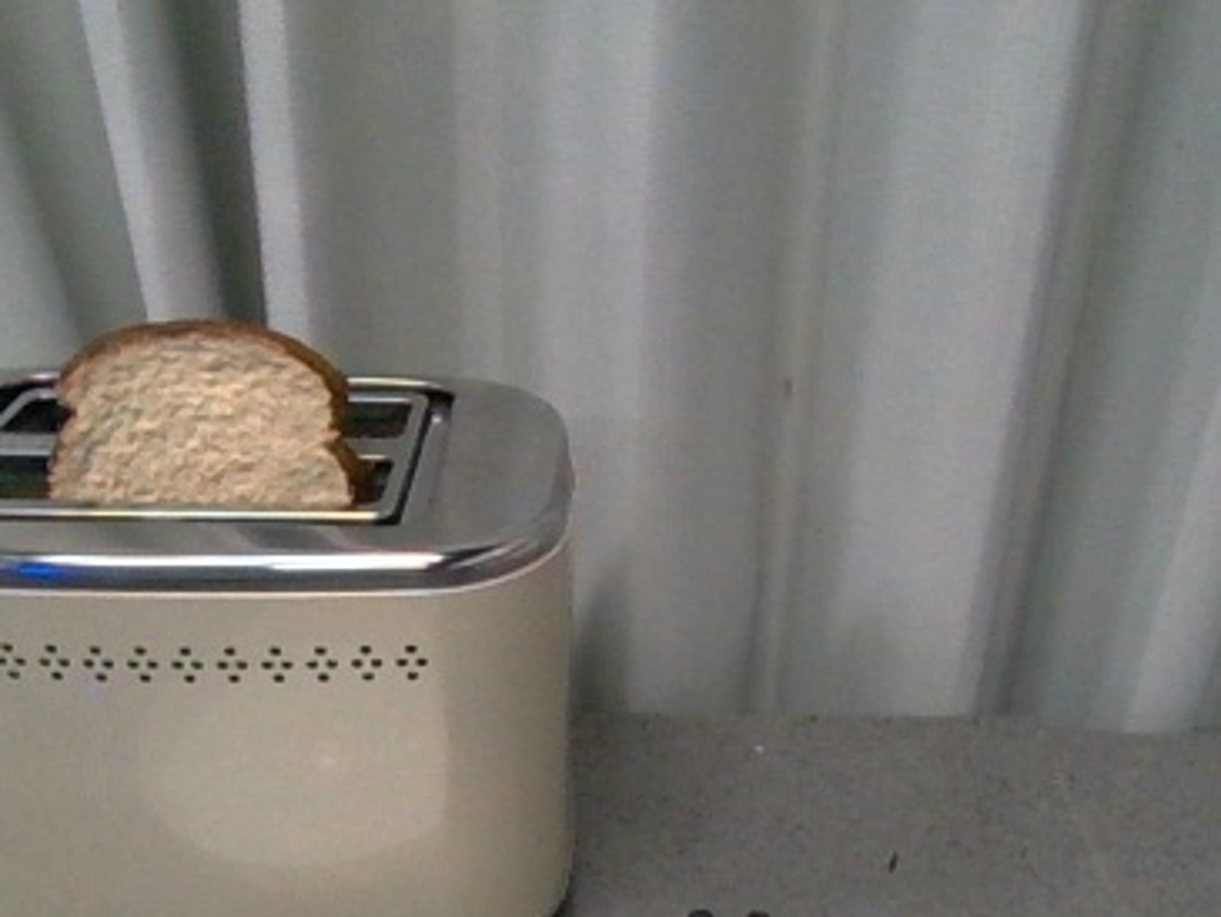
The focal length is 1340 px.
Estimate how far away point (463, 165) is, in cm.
58.0
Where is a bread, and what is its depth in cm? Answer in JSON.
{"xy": [192, 413], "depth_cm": 42.1}
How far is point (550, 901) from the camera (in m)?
0.489
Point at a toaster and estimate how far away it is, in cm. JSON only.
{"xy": [162, 751], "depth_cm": 41.6}
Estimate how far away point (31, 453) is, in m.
0.443
